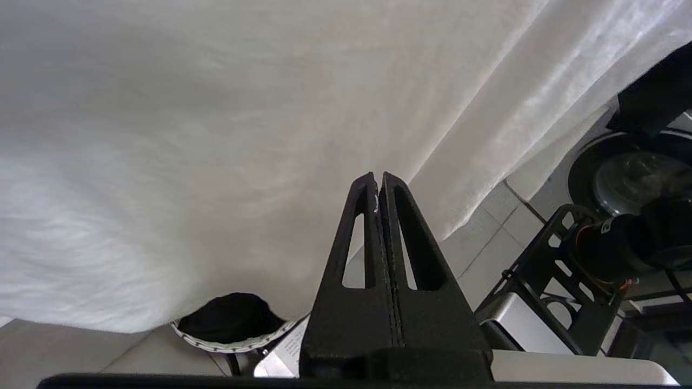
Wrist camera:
Operator: Need to know how much deeper point (608,194) is than point (520,283). Answer in centimetres. Leave out the unit.
Robot: 77.8
Operator: When you look at this photo, can you tell me which of the two, point (556,275) or point (474,224), is positioned farther away from the camera that took it?
Robot: point (474,224)
Operator: How far off is point (577,364) from whoever took this picture (centimetres)? Leave out the unit.
Robot: 27.6
Operator: Camera distance of point (658,334) (centimetres)? Leave out the unit.
Robot: 128.3
